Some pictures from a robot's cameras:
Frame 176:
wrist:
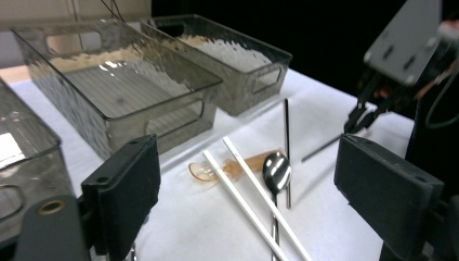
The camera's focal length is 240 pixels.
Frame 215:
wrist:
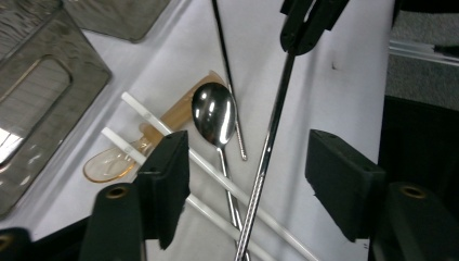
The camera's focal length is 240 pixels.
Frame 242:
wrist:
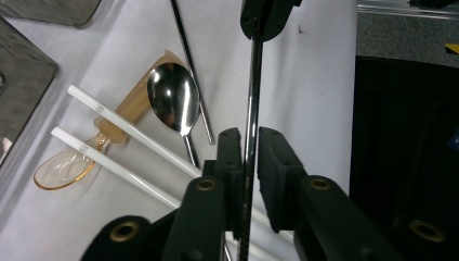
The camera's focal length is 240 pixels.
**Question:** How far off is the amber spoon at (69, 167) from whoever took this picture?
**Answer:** 17.1 centimetres

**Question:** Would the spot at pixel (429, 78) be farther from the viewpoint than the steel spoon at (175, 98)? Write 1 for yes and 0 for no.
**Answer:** 1

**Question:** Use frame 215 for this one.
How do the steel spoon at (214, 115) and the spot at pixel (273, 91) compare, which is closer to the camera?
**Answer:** the steel spoon at (214, 115)

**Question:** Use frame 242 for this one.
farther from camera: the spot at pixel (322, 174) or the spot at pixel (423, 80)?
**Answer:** the spot at pixel (423, 80)

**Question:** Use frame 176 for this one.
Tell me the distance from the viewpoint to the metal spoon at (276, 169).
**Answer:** 27.4 centimetres

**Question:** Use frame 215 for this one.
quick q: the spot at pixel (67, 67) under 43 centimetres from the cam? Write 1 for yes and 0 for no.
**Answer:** 1

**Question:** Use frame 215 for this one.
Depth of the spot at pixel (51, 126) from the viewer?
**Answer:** 18.3 centimetres

